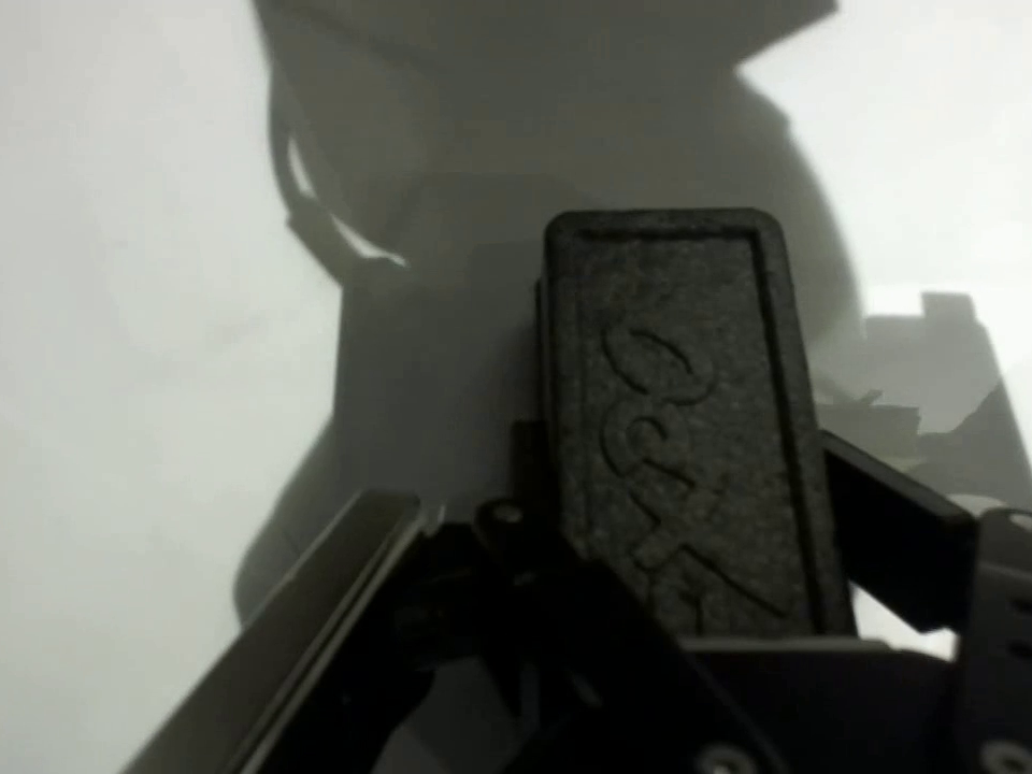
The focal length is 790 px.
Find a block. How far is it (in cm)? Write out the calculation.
Location: (682, 429)
Edges: (550, 451), (813, 404)
Apparent size = √((813 − 550)² + (451 − 404)²) = 267 px
Physical size ≈ 4.9 cm
Depth = focal length × physical size ÷ apparent size = 790 × 4.9 ÷ 267 = 14.5 cm
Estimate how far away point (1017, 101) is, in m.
0.211
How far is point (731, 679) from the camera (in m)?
0.089
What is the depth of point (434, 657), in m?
0.119
